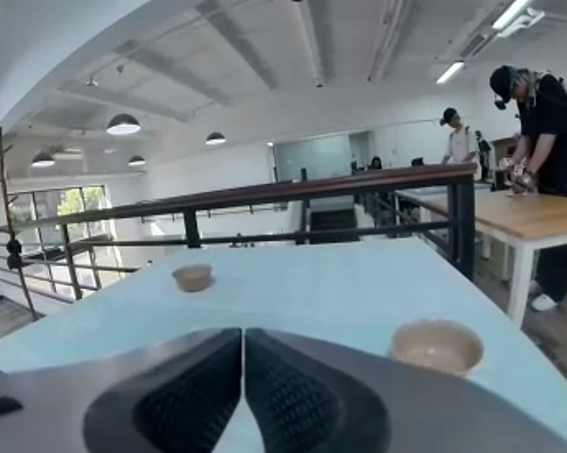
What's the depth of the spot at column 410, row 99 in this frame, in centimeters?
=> 519.3cm
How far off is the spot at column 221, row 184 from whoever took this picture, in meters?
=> 5.777m
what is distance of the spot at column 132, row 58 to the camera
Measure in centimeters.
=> 307.3cm
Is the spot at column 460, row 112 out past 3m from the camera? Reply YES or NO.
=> YES
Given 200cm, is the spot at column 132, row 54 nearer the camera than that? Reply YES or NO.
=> NO
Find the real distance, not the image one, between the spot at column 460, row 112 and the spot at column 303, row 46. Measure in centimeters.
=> 393.7cm
